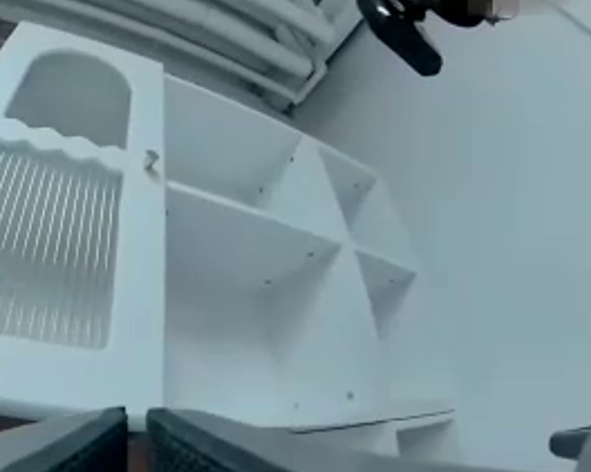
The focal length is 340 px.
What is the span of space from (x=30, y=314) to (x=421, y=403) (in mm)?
675

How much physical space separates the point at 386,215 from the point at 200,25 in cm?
91.0

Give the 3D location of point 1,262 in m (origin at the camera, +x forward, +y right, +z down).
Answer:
(0.249, -0.286, 0.029)

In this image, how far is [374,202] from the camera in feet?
3.48

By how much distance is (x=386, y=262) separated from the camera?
2.703ft

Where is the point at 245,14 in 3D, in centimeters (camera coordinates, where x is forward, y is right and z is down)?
(148.8, -15.9, -105.5)

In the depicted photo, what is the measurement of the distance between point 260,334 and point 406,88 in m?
1.06

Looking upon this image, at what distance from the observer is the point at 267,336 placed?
0.79m

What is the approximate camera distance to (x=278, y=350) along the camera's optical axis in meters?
0.76

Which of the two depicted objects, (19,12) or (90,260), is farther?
(19,12)

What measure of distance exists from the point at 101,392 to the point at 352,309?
1.598 feet

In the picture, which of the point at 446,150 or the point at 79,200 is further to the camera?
the point at 446,150

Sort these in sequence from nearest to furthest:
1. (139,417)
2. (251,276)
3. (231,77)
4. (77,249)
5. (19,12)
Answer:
(139,417) < (77,249) < (251,276) < (19,12) < (231,77)

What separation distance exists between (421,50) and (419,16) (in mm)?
31

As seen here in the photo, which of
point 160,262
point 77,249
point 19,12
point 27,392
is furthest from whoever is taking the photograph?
point 19,12

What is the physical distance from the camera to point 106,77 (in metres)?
0.51

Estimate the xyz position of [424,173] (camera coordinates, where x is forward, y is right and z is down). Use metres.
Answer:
(1.195, 0.430, -0.200)

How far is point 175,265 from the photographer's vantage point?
652 mm

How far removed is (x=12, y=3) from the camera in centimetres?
81.0

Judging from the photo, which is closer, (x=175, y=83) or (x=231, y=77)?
(x=175, y=83)

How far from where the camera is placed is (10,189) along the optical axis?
29.0 cm

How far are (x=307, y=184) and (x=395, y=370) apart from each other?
0.50m

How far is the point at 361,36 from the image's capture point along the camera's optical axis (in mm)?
1539
